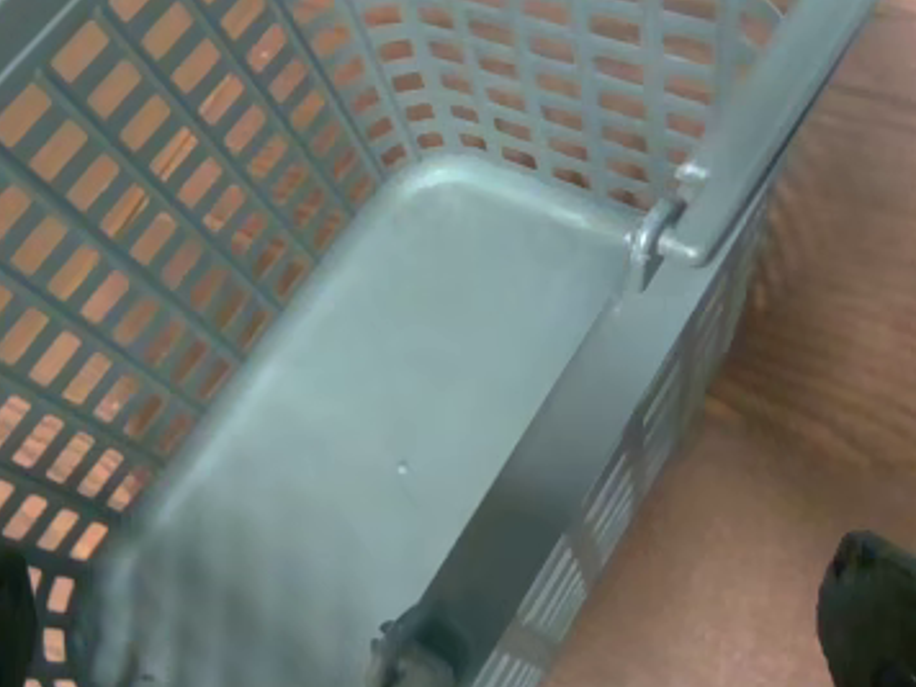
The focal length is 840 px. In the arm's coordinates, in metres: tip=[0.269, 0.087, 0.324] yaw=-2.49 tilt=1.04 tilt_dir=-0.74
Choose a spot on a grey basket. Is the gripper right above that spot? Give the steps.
Grey basket: at (225, 304)
Going straight down, the gripper lands at: (515, 654)
Error right in the picture ≈ -0.193 m
Error up in the picture ≈ 0.213 m
Picture right, in the arm's axes = (cos(yaw), sin(yaw)) = (cos(-2.49), sin(-2.49)) = (-0.795, -0.606)
Picture up, in the arm's axes = (-sin(yaw), cos(yaw)) = (0.606, -0.795)
Move = error right × picture right + error up × picture up = -0.193 × (-0.795, -0.606) + 0.213 × (0.606, -0.795) = (0.283, -0.052) m
Target = tip + move = (0.269, 0.087) + (0.283, -0.052) = (0.552, 0.035) m
Distance to move = √(0.283² + (-0.052)²) = 0.288 m
Lined up (within 0.02 m)? 0.288 ≥ 0.02, so no
